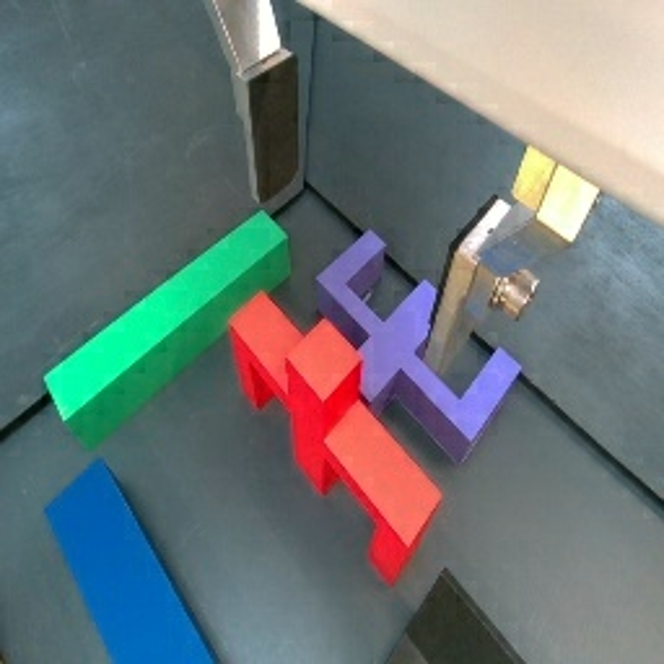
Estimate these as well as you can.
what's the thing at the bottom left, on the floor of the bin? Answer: a blue block
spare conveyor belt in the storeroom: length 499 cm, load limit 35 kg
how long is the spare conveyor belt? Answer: 499 cm
the depth at point (387, 582)? Roughly is fine. Answer: Somewhere near 0.26 m.
Can you tell how far the red block @ (325, 416) is from the camera? Roughly is fine. Answer: Roughly 0.22 m from the viewpoint.
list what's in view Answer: Green, blue, red, purple and yellow blocks in a dark grey bin, plus metal gripper fingers and a pale smooth surface at the top right.
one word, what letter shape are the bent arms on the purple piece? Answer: L
